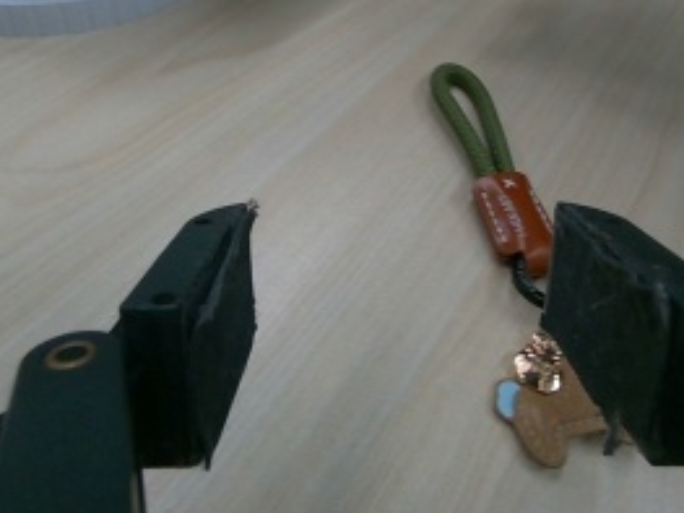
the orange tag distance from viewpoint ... 7.9 inches
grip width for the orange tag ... 0.9 inches
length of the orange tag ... 1.6 inches
